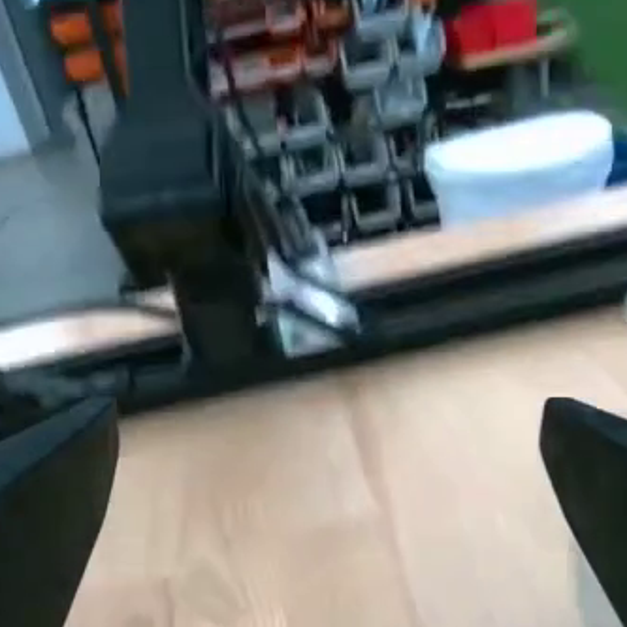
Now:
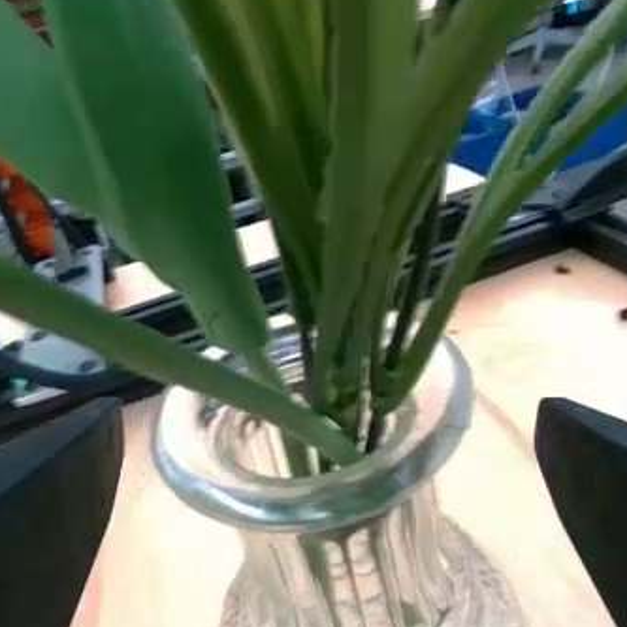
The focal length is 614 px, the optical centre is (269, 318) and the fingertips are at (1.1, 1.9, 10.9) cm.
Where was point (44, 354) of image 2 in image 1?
[311, 316]
